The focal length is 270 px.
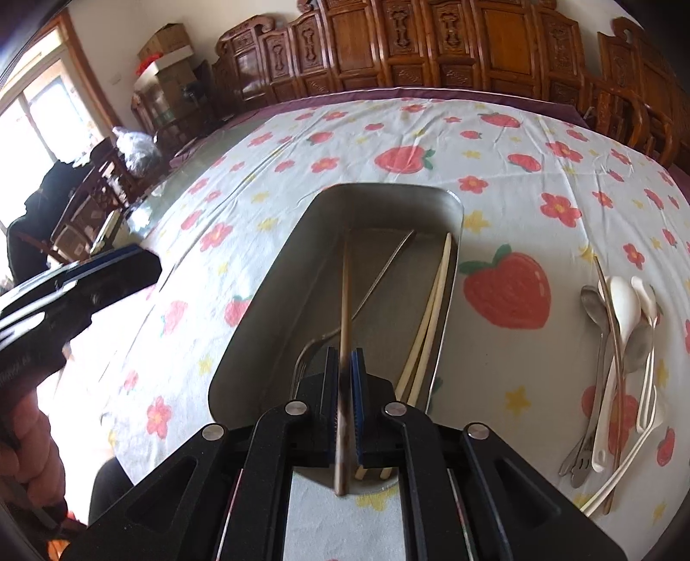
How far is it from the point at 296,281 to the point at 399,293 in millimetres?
82

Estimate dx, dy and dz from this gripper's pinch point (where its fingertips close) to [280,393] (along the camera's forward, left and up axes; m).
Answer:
(0.054, 0.047, -0.040)

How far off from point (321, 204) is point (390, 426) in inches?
7.45

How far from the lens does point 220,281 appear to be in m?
0.273

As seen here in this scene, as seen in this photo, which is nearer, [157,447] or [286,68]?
[157,447]

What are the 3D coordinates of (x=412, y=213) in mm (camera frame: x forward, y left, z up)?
(214, -58, 66)

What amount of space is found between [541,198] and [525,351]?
0.621 ft

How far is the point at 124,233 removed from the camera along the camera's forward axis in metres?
0.455

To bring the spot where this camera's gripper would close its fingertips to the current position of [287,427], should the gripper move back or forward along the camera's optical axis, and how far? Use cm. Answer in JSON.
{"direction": "back", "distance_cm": 6.0}

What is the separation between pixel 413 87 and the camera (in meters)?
0.857

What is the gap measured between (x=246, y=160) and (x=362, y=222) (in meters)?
0.367

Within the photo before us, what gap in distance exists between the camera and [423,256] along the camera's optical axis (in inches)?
8.57

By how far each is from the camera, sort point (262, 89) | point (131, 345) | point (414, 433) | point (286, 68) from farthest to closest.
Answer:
point (262, 89), point (286, 68), point (131, 345), point (414, 433)

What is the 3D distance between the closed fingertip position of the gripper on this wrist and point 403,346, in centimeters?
6.6

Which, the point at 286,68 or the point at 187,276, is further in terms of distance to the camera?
the point at 286,68

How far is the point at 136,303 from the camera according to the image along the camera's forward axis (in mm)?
304

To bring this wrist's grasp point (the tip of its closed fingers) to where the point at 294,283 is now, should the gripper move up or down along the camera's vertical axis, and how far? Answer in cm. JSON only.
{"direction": "up", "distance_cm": 4.3}

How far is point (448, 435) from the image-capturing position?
0.071 metres

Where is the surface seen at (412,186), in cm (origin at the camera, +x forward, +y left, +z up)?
(19.5, -5.5, 8.3)

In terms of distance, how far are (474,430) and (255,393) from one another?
15.3cm

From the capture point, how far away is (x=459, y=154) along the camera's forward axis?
0.985ft

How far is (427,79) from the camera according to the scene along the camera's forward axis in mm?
843

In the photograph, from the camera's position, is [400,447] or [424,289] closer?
[400,447]

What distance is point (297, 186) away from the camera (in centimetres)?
34.1

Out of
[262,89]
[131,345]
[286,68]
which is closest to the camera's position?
[131,345]

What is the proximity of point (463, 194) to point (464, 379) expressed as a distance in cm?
19.5

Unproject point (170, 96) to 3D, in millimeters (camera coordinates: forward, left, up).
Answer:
(1102, 1130, 1274)
